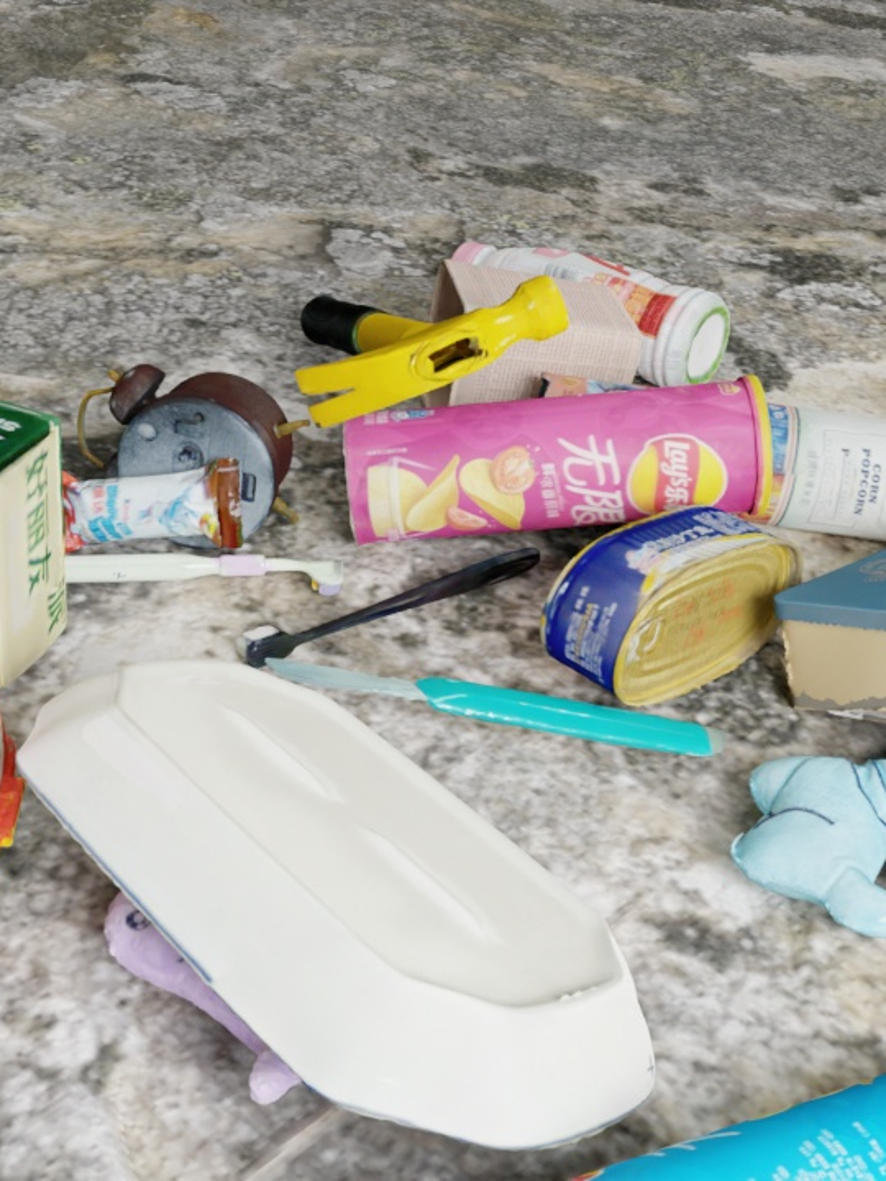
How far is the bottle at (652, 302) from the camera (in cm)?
100.9
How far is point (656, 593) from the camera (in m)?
0.680
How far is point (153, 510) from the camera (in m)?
0.724
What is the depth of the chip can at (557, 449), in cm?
77.0
